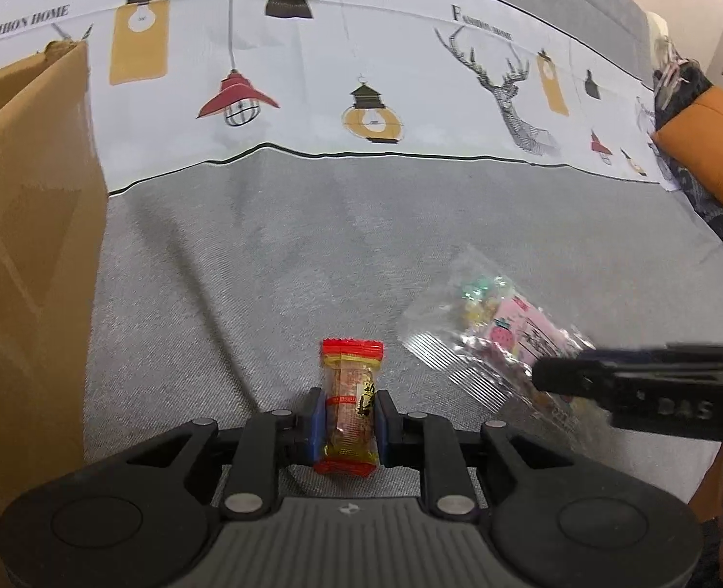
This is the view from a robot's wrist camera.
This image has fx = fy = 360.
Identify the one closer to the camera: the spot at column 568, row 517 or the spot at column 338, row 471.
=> Out of the spot at column 568, row 517 and the spot at column 338, row 471, closest to the camera is the spot at column 568, row 517.
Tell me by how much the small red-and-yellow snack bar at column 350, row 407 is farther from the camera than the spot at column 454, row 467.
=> The small red-and-yellow snack bar at column 350, row 407 is more remote from the camera than the spot at column 454, row 467 by 7.3 cm.
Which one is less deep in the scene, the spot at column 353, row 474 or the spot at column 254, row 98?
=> Of the spot at column 353, row 474 and the spot at column 254, row 98, the shallower in depth is the spot at column 353, row 474.
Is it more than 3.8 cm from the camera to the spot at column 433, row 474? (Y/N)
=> Y.
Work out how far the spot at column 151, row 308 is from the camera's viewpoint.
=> Looking through the camera, the spot at column 151, row 308 is about 17.7 cm away.
